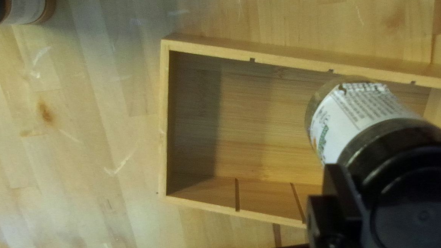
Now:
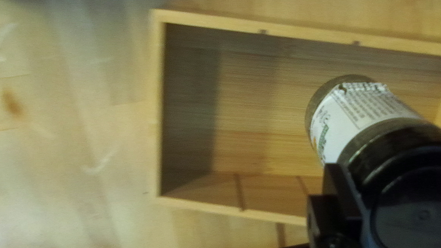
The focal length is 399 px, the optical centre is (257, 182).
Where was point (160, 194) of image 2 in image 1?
[166, 194]
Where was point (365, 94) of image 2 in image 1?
moved
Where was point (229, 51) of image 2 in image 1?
[230, 72]
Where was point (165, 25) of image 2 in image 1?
[170, 52]
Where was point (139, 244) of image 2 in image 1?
[150, 237]
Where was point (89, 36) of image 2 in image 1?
[111, 58]
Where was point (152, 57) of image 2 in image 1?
[160, 79]
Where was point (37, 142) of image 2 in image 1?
[66, 146]
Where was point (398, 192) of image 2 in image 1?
moved
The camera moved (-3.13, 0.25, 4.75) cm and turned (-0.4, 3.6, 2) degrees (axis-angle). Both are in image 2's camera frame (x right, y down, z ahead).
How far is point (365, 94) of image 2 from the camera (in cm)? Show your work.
In image 1: it moved, so can't triangulate
Depth: about 20.1 cm
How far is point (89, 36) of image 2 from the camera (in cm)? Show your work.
In image 1: (111, 58)
Lens distortion: small
Corrected for the turn = (111, 58) rotated by (0.4, -3.6, -2) degrees = (77, 57)
Shift in y = 57 - 36 = 21 px
Pixels from centre = 57 - 182 = -125 px
Depth = (focal length * move down - pixels from centre * move ahead) / shift = (399 * 0.25 - (-125) * 4.75) / 21 = (99.75 - (-593.75)) / 21 = 693.5 / 21 = 33.0 cm
